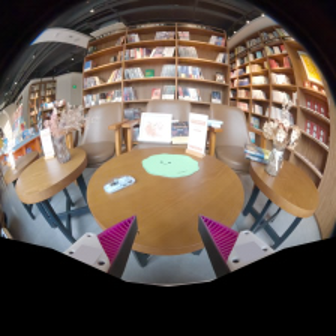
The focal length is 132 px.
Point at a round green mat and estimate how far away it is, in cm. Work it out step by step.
Location: (170, 165)
Edges: (141, 163), (198, 168)
Size in pixels = √((198 − 141)² + (168 − 163)²) = 57 px
Physical size ≈ 25.5 cm
Distance = focal length × physical size / size in pixels = 132 × 25.5 / 57 = 59.1 cm
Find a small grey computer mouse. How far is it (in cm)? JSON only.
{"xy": [119, 183], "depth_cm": 41.9}
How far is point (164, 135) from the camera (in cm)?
117.2
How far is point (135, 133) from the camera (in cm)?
183.1
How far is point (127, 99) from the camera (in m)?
1.912
